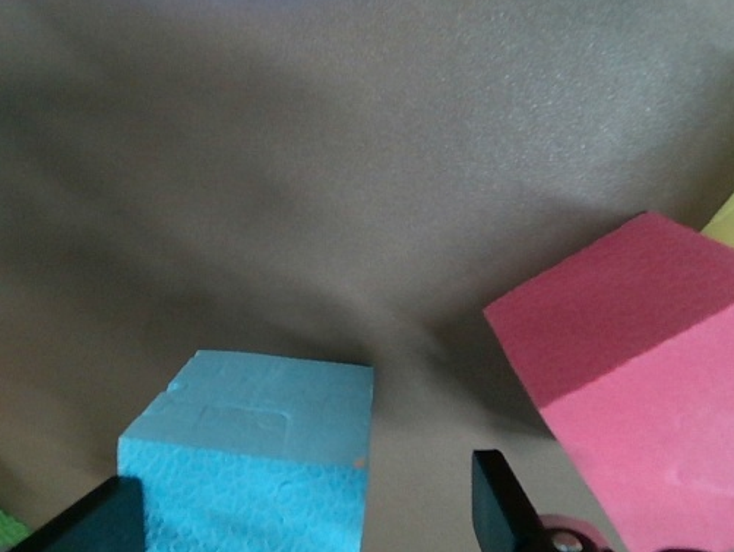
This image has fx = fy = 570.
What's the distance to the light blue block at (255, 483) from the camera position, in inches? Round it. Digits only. 5
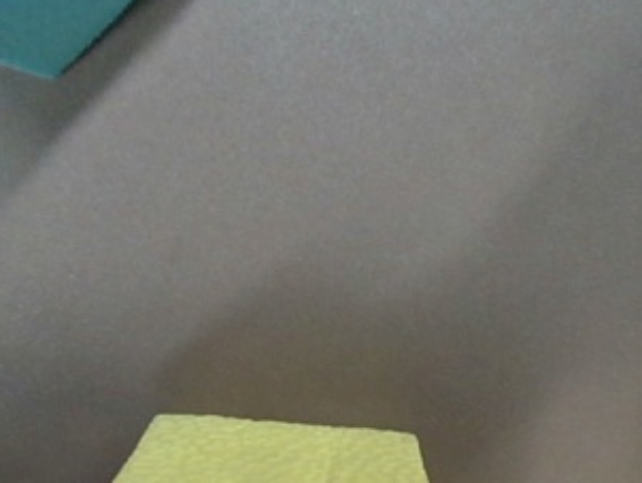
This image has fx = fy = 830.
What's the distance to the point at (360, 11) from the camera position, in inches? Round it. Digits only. 7
